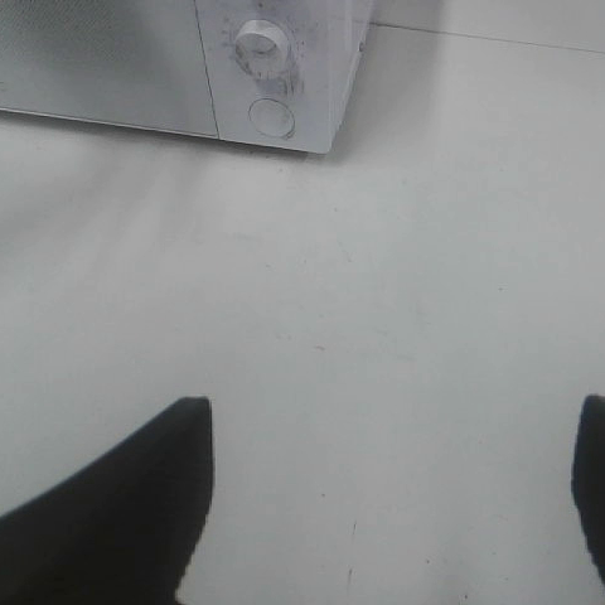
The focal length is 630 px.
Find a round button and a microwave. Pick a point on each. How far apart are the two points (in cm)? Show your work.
Round button: pixel (272, 119), depth ≈ 49.6 cm
Microwave: pixel (259, 72), depth ≈ 44.6 cm
Gap across the image ≈ 2.0 cm
Depth gap = 49.6 - 44.6 = 5.0 cm
Total distance = sqrt(gap across the image^2 + depth gap^2) = sqrt(2.0^2 + 5.0^2) = 5.4 cm
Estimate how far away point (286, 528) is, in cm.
34.6
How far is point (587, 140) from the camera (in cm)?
58.5
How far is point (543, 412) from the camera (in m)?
0.400
